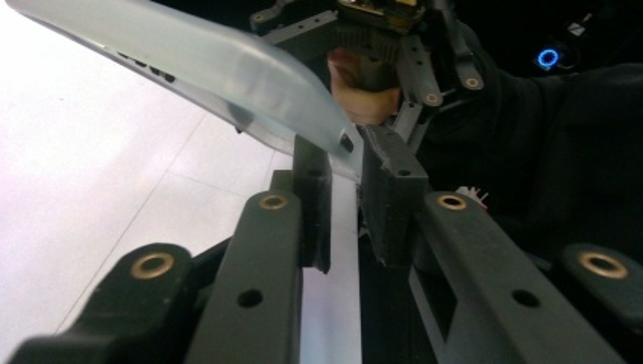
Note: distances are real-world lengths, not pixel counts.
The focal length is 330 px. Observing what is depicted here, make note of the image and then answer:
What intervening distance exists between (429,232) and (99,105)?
0.384m

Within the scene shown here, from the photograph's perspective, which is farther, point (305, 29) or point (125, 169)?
point (125, 169)

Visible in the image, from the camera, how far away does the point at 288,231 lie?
71mm

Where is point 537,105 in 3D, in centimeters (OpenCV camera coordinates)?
(21.7, -7.7, 32.8)

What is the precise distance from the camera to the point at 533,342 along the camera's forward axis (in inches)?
1.79

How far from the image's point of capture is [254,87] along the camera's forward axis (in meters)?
0.087

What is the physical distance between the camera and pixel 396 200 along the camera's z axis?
0.274 ft

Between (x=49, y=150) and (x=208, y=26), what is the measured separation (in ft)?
0.939

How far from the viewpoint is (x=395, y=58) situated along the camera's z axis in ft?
0.612

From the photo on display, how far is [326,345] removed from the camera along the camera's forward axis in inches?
9.86

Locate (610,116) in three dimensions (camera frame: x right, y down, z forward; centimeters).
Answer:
(25.2, -5.8, 28.5)

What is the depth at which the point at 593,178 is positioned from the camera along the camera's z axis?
0.952ft

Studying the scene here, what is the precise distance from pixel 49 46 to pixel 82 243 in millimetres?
290

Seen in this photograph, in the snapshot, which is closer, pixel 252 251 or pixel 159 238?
pixel 252 251

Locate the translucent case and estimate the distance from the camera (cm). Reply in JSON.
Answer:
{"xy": [228, 75], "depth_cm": 8.6}

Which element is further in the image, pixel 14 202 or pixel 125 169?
pixel 125 169

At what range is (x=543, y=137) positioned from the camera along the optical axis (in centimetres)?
33.0

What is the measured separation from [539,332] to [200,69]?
0.295ft
